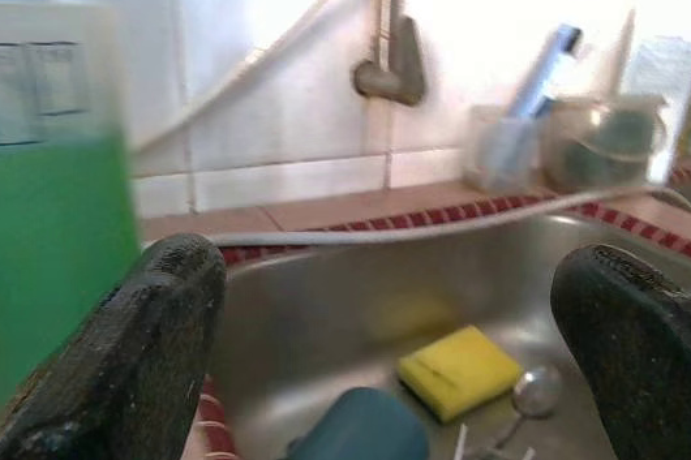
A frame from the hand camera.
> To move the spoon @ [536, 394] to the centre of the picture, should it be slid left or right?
Left
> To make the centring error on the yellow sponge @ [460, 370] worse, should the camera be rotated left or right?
Left
